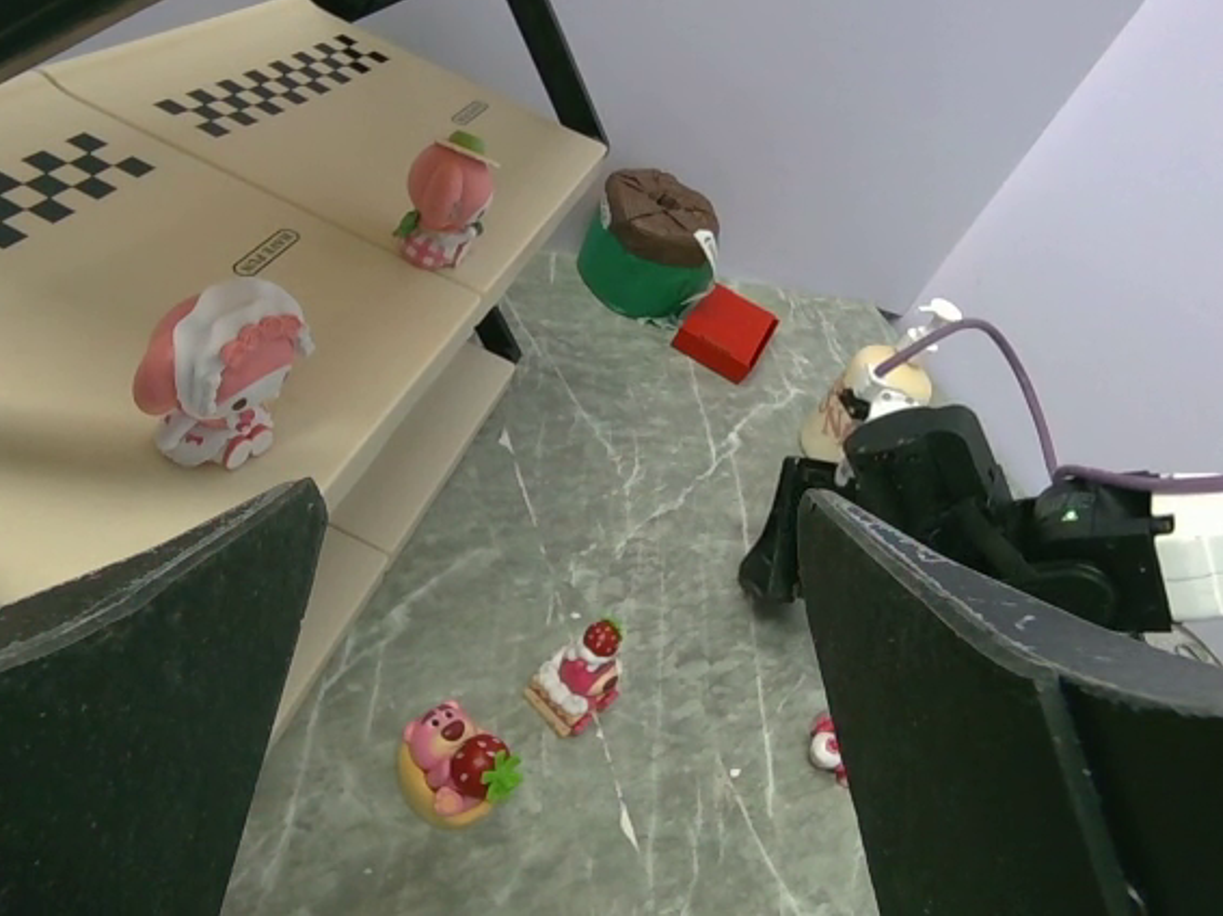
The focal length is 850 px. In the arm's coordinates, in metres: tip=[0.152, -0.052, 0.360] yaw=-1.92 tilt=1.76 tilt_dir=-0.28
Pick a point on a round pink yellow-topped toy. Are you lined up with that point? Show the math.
Round pink yellow-topped toy: pixel (454, 765)
Spot straight below the gripper: (392, 799)
Gap right in the image ≈ 0.057 m
Gap up in the image ≈ 0.111 m
Image right, in the arm's axes = (cos(yaw), sin(yaw)) = (cos(-1.92), sin(-1.92)) = (-0.342, -0.940)
Image up, in the arm's axes = (-sin(yaw), cos(yaw)) = (0.940, -0.342)
Move = gap right × image right + gap up × image up = 0.057 × (-0.342, -0.940) + 0.111 × (0.940, -0.342) = (0.085, -0.092) m
Goal = tip + move = (0.152, -0.052) + (0.085, -0.092) = (0.237, -0.144) m
Distance to move = √(0.085² + (-0.092)²) = 0.125 m
Lined up (within 0.02 m)? 0.125 ≥ 0.02, so no
